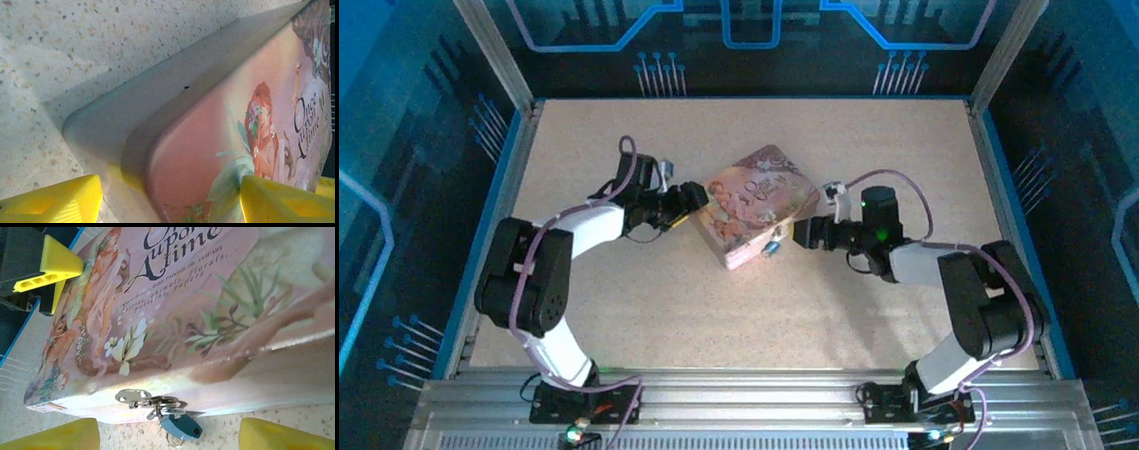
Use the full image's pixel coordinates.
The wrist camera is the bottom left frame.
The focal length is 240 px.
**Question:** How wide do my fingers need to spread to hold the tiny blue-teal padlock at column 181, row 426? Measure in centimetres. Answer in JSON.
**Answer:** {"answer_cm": 1.7}

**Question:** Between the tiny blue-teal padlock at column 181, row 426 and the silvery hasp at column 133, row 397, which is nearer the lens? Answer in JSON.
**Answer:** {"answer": "silvery hasp"}

